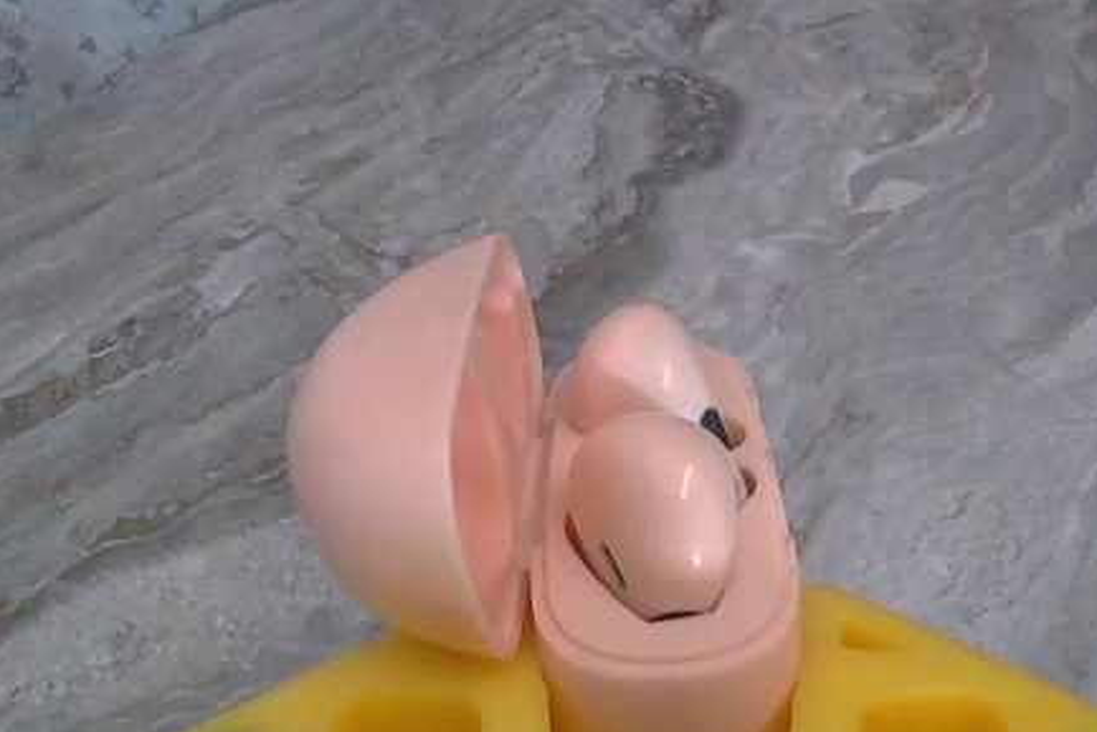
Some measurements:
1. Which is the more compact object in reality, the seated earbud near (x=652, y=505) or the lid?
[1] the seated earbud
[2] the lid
1
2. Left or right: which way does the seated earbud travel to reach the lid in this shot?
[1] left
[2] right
1
